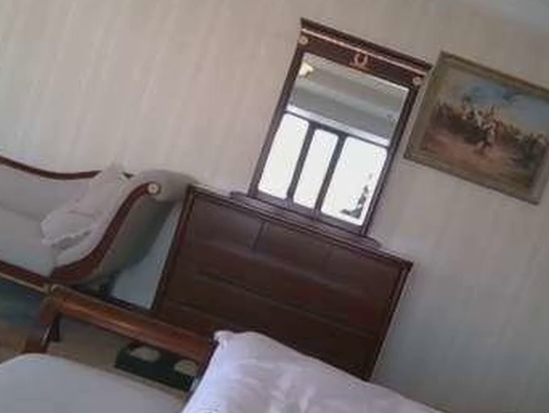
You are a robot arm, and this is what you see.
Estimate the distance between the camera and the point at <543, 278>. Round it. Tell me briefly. 3.5 metres, roughly.
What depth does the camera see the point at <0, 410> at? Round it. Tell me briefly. Approximately 1.2 metres.
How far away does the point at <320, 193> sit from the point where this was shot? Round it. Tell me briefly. It's 3.6 metres away.
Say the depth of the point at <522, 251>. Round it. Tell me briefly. Estimated at 3.5 metres.
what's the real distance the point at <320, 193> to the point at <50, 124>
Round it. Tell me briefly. 1.6 metres or so.
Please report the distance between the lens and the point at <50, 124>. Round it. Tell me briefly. Estimated at 3.7 metres.
